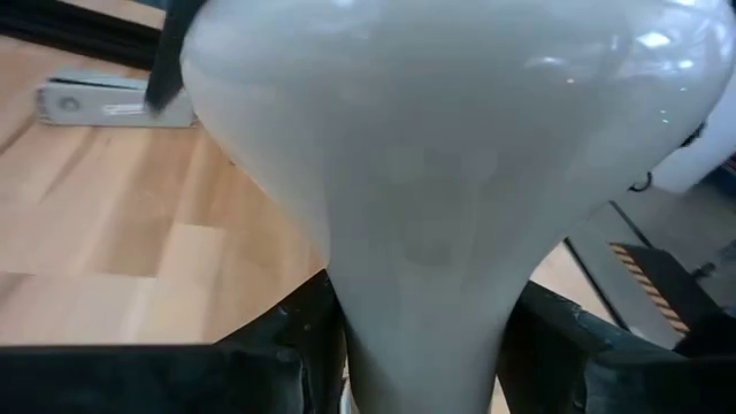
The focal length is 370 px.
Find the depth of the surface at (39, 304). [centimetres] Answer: about 20.5 centimetres
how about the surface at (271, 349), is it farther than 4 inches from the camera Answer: no
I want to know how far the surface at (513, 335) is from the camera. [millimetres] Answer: about 79 millimetres
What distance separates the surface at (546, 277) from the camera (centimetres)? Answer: about 37.5 centimetres
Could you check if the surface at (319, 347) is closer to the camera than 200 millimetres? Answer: yes
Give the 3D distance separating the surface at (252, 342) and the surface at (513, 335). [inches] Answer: about 2.1 inches
